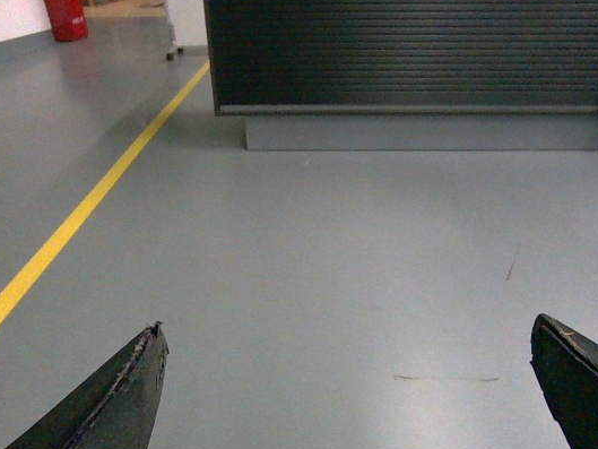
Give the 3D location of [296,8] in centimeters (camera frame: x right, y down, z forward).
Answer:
(-0.7, -65.6, 137.8)

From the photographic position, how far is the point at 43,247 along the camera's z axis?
3.819 ft

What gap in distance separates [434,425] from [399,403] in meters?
0.064

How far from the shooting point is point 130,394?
83 millimetres

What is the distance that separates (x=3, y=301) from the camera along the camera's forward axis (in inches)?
38.98

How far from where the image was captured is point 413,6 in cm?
136.8

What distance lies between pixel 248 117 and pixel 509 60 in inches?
34.48

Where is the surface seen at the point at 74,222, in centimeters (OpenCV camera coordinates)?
(-62.6, -0.6, 126.9)

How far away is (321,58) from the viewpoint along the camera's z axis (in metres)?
1.444

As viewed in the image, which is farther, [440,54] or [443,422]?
[440,54]

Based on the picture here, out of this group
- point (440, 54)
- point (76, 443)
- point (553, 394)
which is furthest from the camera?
point (440, 54)

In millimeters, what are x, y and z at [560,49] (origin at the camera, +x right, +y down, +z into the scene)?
(828, -558, 1423)

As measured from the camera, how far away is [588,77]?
146.6cm

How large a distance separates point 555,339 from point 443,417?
2.349 ft

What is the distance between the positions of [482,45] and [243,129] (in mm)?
952

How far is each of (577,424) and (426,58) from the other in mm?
1512

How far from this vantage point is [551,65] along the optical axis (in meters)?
1.446

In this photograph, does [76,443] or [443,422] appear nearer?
[76,443]

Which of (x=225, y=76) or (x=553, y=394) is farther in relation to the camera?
(x=225, y=76)

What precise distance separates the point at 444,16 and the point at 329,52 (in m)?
0.366

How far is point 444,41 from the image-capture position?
1416 millimetres

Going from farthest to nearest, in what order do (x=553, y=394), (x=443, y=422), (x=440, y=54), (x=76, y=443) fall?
(x=440, y=54)
(x=443, y=422)
(x=553, y=394)
(x=76, y=443)

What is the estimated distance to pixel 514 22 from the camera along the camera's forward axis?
1.387 meters
